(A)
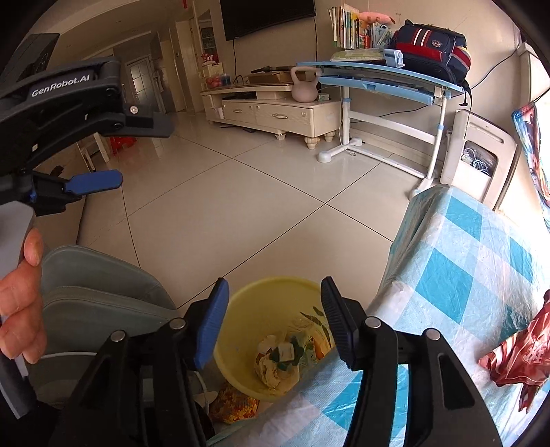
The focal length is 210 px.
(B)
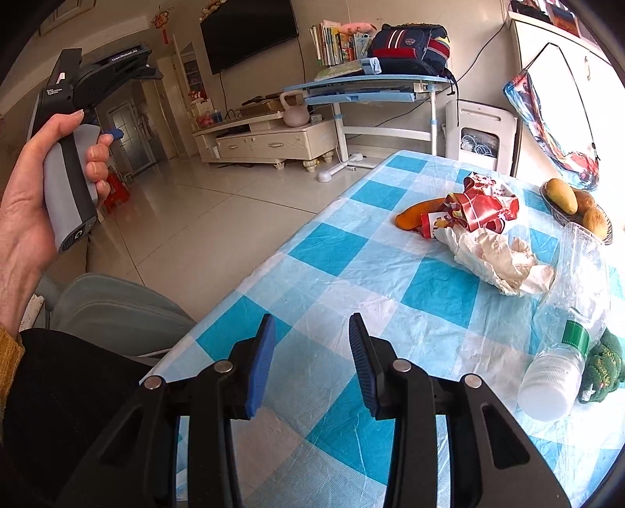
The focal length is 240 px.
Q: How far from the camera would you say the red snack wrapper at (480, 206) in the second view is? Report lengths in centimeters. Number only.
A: 15.5
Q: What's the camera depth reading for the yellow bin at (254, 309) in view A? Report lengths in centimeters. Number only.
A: 39.9
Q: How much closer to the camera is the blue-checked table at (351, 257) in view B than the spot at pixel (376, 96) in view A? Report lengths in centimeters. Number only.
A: 82.1
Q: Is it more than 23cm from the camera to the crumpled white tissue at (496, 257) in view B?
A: No.
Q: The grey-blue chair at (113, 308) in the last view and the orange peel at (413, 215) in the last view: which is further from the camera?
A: grey-blue chair
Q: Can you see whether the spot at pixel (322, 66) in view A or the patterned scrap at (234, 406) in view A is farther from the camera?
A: spot at pixel (322, 66) in view A
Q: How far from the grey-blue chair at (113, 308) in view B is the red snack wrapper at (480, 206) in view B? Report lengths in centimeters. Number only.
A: 57.1
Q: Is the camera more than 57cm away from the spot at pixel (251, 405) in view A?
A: No.
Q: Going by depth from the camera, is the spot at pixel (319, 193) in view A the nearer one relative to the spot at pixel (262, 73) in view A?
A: Yes.
